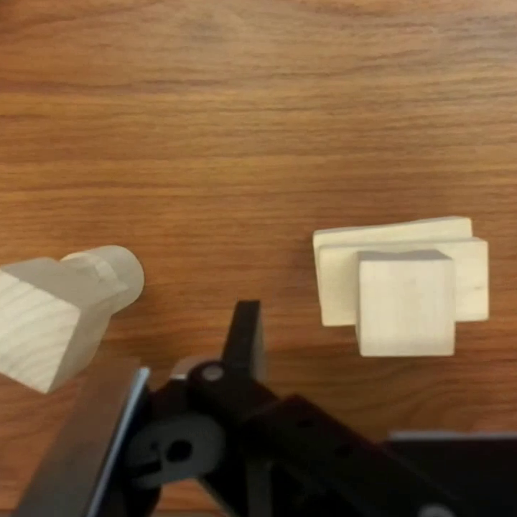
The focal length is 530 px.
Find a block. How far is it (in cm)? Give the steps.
Pixel: (406, 309)
Endpoints: (406, 252), (406, 355)
Size in the image = 355 − 252 = 103 px
True size ≈ 3.7 cm
Distance = focal length × true size / size in the image = 530 × 3.7 / 103 = 19.0 cm
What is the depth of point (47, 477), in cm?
8.3
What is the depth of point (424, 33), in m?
0.23
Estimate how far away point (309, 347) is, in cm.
25.0
